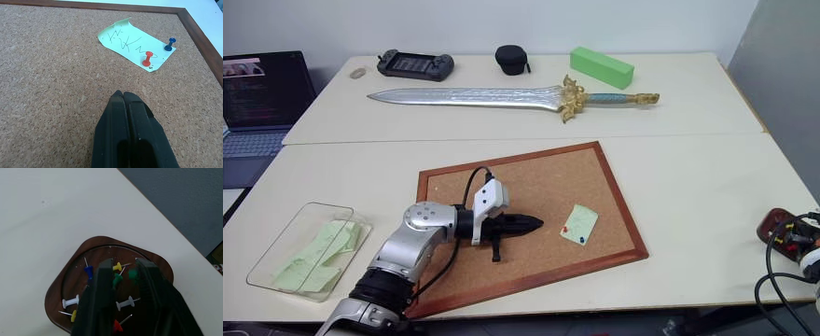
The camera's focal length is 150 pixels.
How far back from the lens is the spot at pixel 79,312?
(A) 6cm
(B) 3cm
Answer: A
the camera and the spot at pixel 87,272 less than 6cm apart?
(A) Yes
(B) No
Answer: B
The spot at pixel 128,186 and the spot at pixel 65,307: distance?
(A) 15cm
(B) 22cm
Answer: B
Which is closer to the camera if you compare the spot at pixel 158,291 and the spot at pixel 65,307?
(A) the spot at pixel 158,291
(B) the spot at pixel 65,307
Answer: A
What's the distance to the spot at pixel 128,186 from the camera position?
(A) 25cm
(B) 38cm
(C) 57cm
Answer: A
